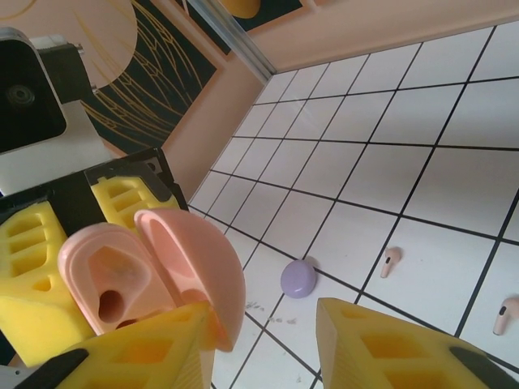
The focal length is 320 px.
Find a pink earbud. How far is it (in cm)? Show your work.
Position in the image: (508, 309)
Edges: (502, 334), (514, 296)
Size in the image = √((514 - 502)² + (334 - 296)²) = 40 px
Physical size ≈ 3.2 cm
Distance = focal length × physical size / size in the image = 320 × 3.2 / 40 = 25.6 cm
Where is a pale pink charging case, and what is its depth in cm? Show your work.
Position in the image: (123, 279)
Edges: (59, 260), (244, 285)
Size in the image = √((244 - 59)² + (285 - 260)²) = 187 px
Physical size ≈ 5.2 cm
Distance = focal length × physical size / size in the image = 320 × 5.2 / 187 = 8.9 cm
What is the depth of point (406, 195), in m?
0.38
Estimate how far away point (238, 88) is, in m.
0.86
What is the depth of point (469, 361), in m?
0.06
